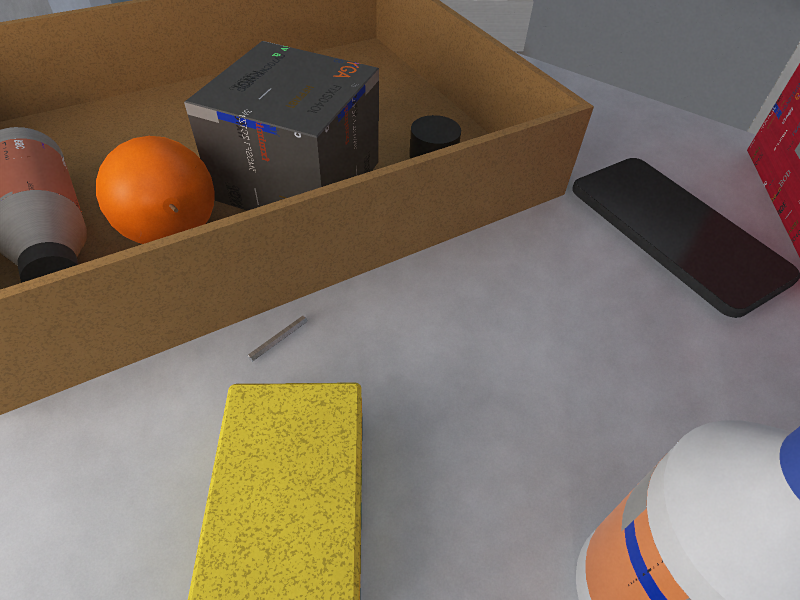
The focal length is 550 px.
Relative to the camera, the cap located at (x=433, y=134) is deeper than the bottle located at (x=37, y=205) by 10.3 cm.
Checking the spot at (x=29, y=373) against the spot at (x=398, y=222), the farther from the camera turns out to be the spot at (x=398, y=222).
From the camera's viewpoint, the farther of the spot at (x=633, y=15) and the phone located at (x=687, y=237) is the spot at (x=633, y=15).
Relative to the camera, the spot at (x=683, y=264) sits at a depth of 37.0 cm.
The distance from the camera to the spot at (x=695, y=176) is 44.9 cm.
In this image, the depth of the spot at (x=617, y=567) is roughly 20.4 cm.
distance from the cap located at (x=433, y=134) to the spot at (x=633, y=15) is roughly 267.9 cm
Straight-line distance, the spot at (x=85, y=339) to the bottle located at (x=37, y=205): 9.8 cm.
